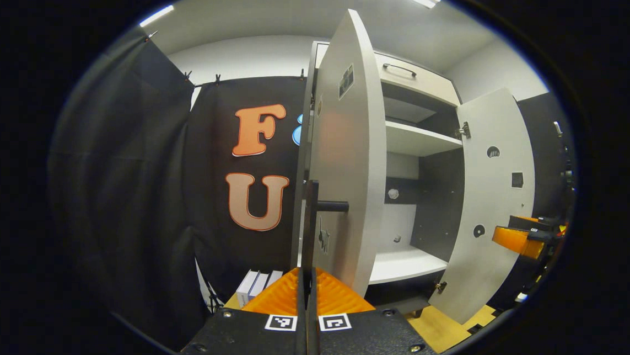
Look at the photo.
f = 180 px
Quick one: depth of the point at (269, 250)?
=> Depth: 21.2 cm.
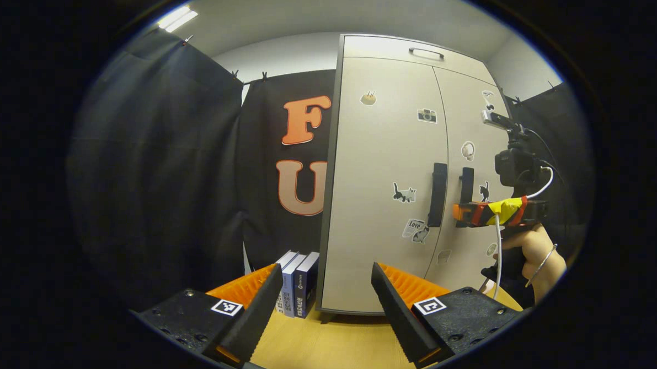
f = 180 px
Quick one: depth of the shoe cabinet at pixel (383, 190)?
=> Depth: 36.7 cm.
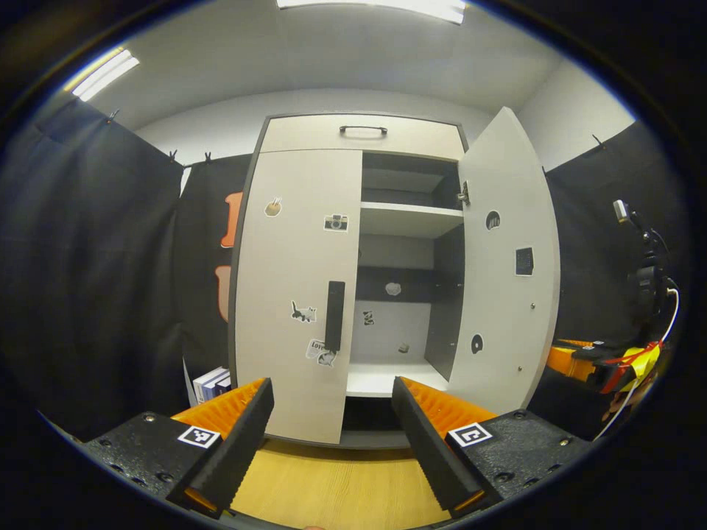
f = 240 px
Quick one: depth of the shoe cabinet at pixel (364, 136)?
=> Depth: 51.1 cm.
